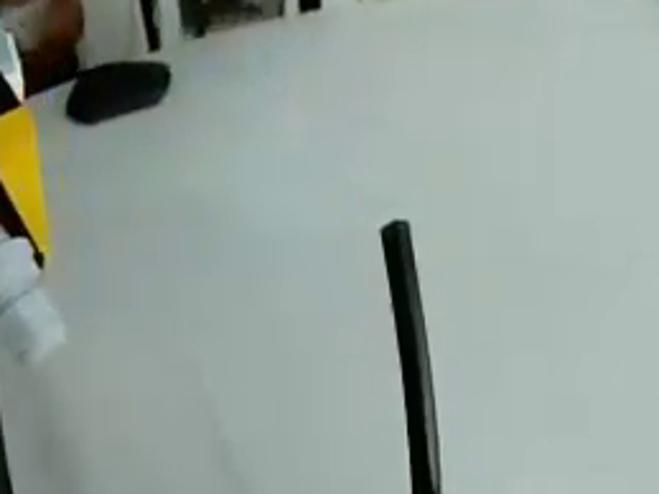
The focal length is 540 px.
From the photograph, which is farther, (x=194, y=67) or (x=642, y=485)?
(x=194, y=67)

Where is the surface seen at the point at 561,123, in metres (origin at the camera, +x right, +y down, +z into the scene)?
(0.190, -0.104, 0.409)

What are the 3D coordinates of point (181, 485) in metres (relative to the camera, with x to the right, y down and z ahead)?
(-0.071, 0.108, 0.224)

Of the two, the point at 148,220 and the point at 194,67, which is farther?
the point at 194,67

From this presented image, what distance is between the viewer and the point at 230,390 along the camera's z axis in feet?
0.847

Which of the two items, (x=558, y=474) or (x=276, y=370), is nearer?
(x=558, y=474)

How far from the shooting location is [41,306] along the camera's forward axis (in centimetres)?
12.3

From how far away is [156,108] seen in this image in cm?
44.1

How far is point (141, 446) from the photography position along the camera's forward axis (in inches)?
9.36

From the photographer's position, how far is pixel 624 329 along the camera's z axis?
269 mm

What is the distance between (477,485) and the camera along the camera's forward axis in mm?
218

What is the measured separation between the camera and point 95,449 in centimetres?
23.6

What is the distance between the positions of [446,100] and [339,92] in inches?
3.56

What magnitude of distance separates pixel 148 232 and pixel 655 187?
0.366 meters

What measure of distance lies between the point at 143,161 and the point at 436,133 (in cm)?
22.4

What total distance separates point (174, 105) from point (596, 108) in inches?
14.67

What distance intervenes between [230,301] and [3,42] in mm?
184

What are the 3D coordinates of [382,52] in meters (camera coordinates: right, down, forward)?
(0.048, -0.188, 0.494)

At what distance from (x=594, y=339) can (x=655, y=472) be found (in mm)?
83

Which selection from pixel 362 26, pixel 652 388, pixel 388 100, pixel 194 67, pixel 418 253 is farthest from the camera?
pixel 362 26

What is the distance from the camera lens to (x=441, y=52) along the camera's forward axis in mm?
495

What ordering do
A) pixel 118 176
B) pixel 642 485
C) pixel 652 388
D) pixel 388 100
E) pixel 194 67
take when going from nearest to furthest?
pixel 642 485, pixel 652 388, pixel 118 176, pixel 388 100, pixel 194 67

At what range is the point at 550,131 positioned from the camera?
40.3 cm
